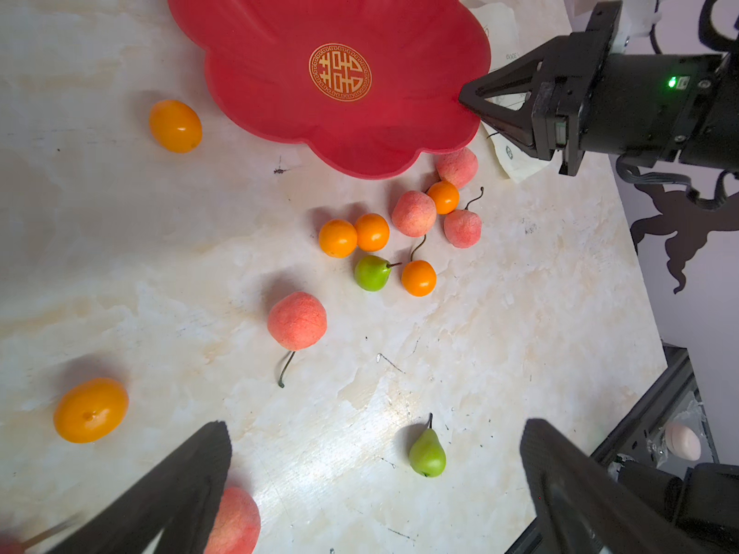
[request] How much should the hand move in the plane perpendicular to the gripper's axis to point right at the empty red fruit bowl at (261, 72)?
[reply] 87 mm left and 105 mm up
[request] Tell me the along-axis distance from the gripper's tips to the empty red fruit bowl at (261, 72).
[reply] 231 mm
